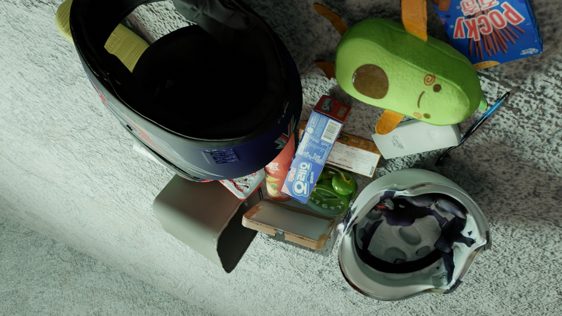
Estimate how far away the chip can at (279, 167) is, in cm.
81.3
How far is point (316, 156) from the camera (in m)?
0.68
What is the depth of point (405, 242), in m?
0.65
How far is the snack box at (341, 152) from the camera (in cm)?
74.8
